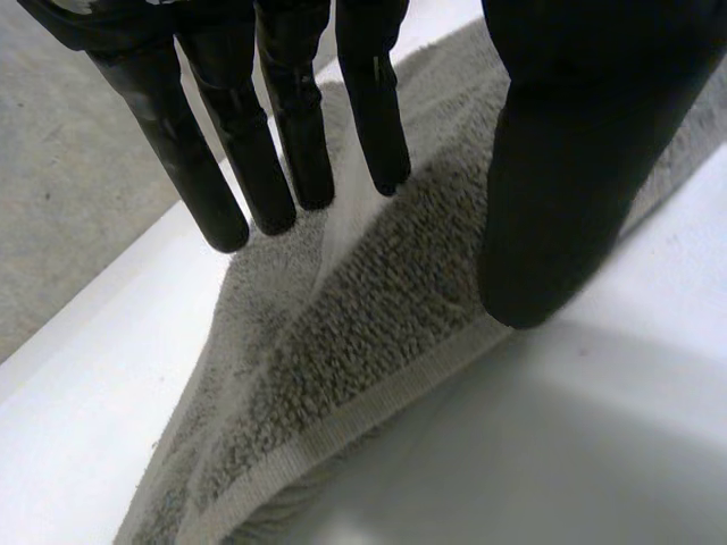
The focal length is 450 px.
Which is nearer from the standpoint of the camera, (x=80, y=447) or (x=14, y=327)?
(x=80, y=447)

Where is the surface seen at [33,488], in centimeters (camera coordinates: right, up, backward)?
(-20.3, -13.0, -27.1)

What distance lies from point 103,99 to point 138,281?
0.241 meters

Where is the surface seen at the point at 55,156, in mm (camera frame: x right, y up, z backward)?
(-352, 137, -502)

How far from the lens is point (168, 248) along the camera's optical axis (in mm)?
462

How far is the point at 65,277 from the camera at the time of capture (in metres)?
0.526

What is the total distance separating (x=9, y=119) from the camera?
1.557ft

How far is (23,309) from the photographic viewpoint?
20.02 inches

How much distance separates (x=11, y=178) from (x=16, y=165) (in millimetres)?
16

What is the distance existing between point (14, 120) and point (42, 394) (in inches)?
12.26

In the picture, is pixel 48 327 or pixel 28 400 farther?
pixel 48 327

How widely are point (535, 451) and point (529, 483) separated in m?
0.011

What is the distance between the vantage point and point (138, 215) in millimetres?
561

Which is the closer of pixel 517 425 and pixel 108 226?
pixel 517 425

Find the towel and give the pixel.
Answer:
[375,307]

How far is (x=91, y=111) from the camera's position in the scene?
0.514m

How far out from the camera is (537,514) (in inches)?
5.75

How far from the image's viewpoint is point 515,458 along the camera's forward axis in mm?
161
